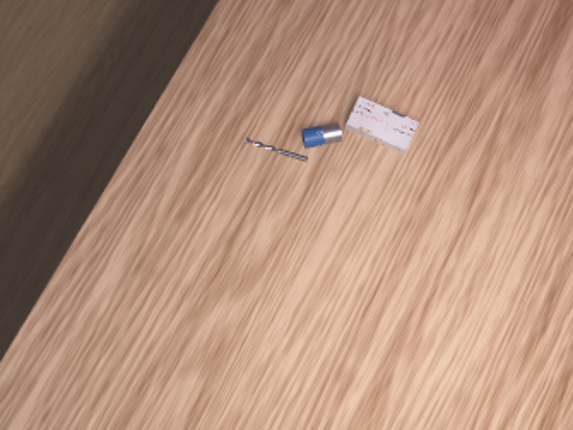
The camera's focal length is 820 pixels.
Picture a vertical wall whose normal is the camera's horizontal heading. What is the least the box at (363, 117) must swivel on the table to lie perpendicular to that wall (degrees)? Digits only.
66

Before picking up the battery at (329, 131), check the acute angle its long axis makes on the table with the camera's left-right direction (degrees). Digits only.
12

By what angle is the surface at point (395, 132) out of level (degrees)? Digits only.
1

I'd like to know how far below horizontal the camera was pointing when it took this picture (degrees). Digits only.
77

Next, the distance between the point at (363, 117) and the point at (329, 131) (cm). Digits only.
5.0

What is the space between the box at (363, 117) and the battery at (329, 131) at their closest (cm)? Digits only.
0.8

